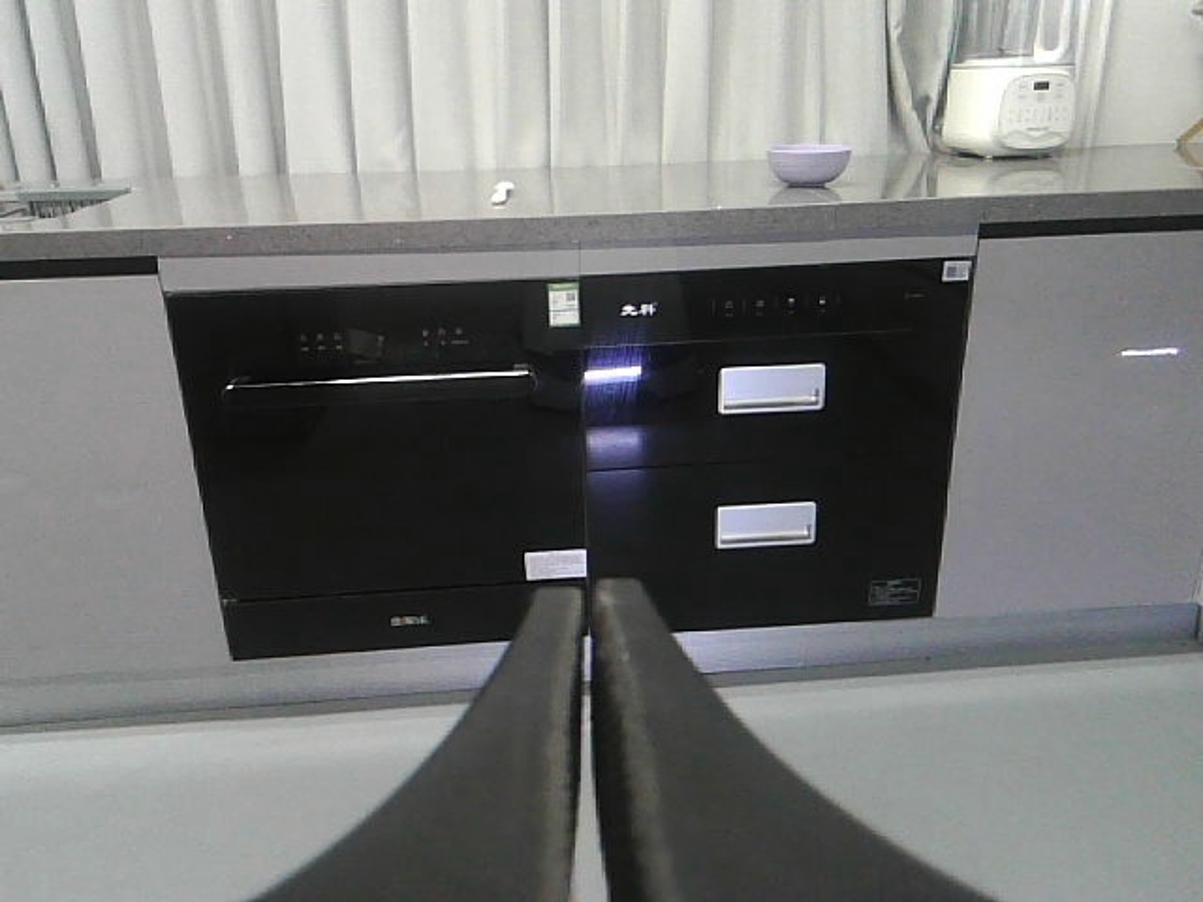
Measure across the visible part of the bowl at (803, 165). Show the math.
Actual span ~ 11.1 cm
Edges: (771, 165), (844, 165)
Apparent span = 844 - 771 = 73 px
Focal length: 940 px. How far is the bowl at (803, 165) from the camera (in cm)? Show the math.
Distance = focal length * actual span / apparent span = 940 * 11.1 / 73 = 142.9 cm
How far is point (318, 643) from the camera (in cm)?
155.4
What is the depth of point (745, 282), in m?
1.382
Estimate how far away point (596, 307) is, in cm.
138.1
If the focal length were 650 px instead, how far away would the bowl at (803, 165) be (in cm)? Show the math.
Distance = focal length * actual span / apparent span = 650 * 11.1 / 73 = 98.8 cm
